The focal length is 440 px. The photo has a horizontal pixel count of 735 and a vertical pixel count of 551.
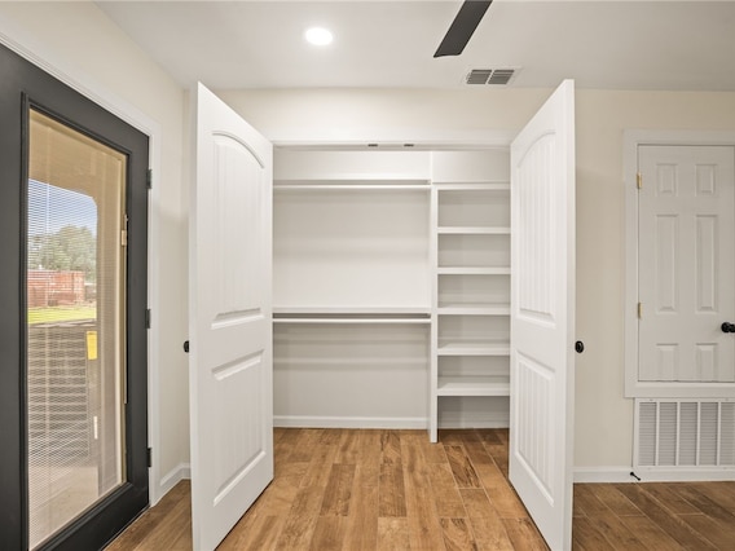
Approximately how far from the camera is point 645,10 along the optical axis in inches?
82.5

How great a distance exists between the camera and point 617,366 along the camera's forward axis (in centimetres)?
293

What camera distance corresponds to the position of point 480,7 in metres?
1.71

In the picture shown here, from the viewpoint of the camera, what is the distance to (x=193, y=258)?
1962mm

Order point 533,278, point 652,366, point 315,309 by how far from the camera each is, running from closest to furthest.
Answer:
1. point 533,278
2. point 652,366
3. point 315,309

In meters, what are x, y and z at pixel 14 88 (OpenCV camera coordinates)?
(-1.29, -0.68, 1.63)

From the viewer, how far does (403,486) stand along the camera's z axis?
277 centimetres

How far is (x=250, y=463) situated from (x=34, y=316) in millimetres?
1339

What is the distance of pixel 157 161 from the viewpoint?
260cm

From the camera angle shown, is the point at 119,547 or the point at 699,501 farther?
the point at 699,501

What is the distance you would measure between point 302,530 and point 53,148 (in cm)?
211

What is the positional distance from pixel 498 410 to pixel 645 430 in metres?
1.24

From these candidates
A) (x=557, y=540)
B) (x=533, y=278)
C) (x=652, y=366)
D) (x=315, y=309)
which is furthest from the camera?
(x=315, y=309)

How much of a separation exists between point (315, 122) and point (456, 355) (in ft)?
6.99

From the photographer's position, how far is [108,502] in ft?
7.09

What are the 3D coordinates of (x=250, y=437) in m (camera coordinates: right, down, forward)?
(-0.65, 0.90, 2.48)

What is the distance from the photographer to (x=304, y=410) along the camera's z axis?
4.00m

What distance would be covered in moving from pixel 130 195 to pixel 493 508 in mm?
2620

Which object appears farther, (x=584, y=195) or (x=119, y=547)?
(x=584, y=195)

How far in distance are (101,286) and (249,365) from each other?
828mm

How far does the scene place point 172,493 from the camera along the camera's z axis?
268cm

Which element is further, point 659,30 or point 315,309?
point 315,309

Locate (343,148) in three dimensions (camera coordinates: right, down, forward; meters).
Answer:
(-0.16, -0.87, 3.04)
